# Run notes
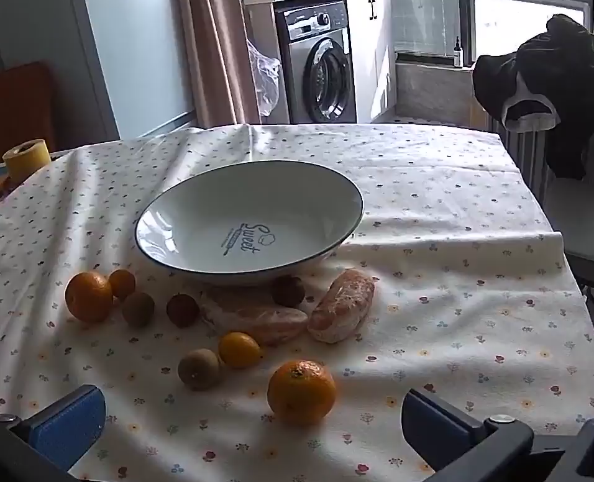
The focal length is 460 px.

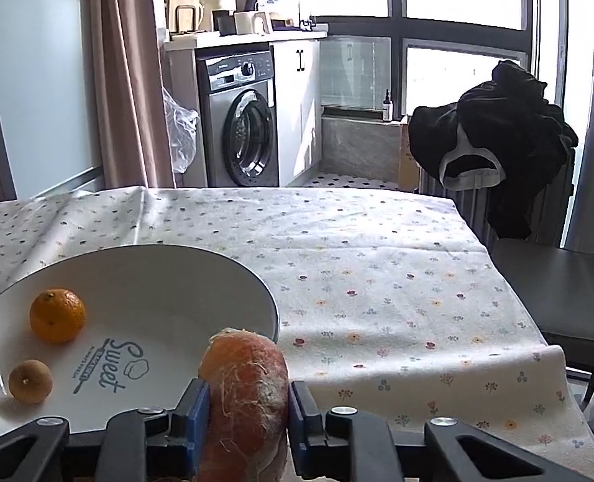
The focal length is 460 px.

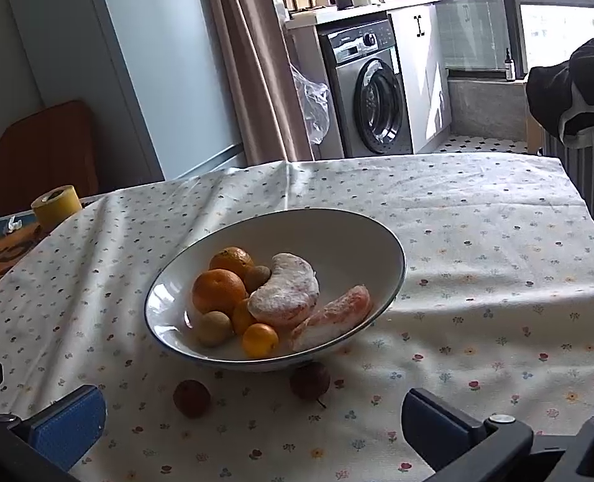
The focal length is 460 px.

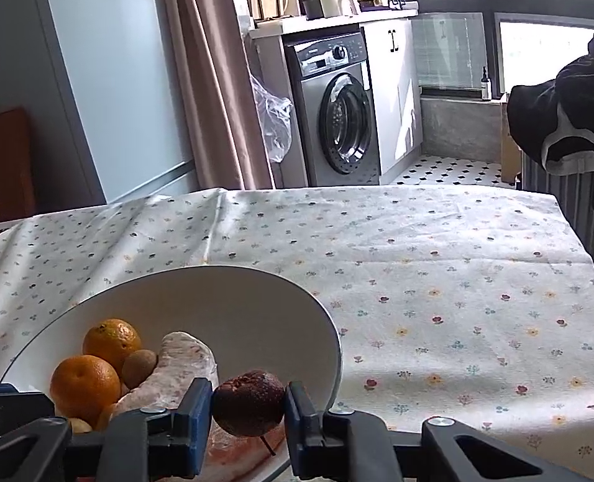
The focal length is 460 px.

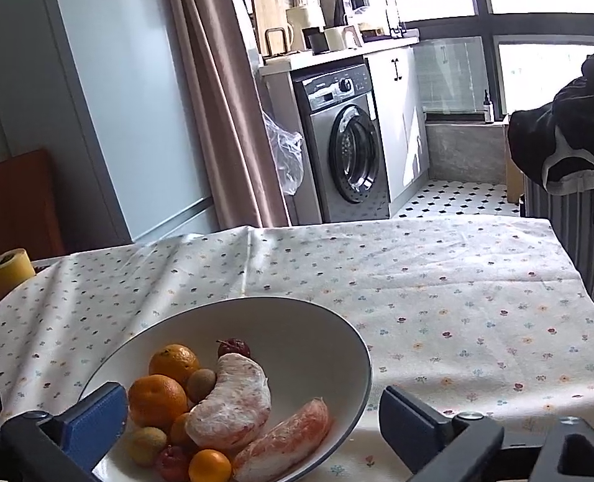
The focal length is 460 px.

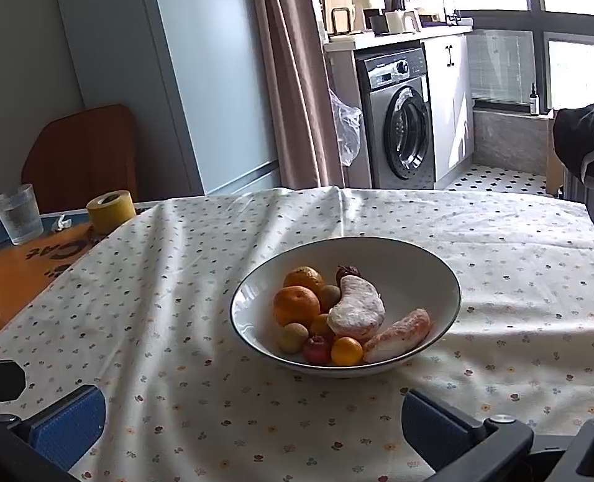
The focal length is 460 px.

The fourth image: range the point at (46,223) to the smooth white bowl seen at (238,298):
439 mm
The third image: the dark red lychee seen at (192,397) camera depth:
291 mm
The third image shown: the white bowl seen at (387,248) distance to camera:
367 mm
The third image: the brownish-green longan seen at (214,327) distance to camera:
337 mm
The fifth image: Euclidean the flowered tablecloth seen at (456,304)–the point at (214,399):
223 mm
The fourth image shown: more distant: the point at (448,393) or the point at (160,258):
the point at (160,258)
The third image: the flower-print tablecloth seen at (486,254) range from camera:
387 mm
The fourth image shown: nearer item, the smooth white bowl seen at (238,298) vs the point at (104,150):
the smooth white bowl seen at (238,298)
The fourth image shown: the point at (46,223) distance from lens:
598 mm
